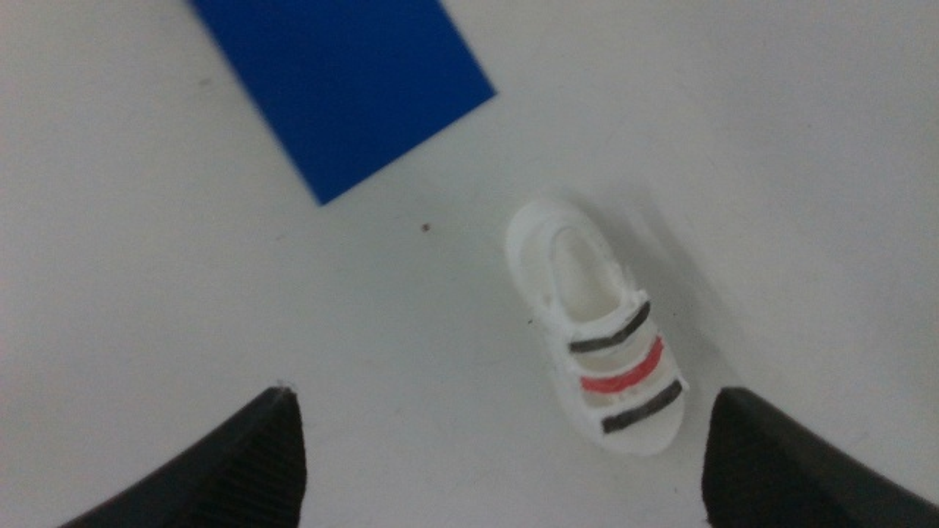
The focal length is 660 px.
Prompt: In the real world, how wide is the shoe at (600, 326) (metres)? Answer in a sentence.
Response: The real-world width of the shoe at (600, 326) is close to 0.054 m.

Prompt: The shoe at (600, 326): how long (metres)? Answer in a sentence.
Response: From one end to the other, the shoe at (600, 326) is roughly 0.129 m.

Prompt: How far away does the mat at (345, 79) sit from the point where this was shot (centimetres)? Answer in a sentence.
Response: The distance between the lens and the mat at (345, 79) is 32.0 cm.

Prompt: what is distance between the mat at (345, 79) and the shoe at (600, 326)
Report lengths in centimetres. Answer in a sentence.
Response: The Euclidean distance from the mat at (345, 79) to the shoe at (600, 326) measures 16.8 cm.

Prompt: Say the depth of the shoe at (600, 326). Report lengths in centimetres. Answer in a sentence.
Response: The camera is separated from the shoe at (600, 326) by 28.3 cm.

